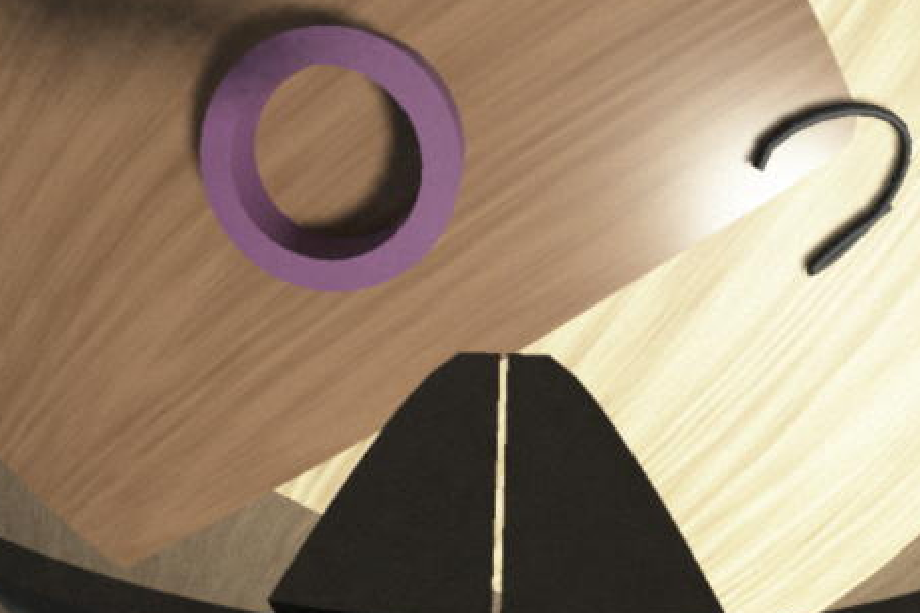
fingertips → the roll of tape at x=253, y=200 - 16.4 centimetres
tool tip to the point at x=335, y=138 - 15.9 centimetres
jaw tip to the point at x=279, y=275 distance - 15.4 centimetres
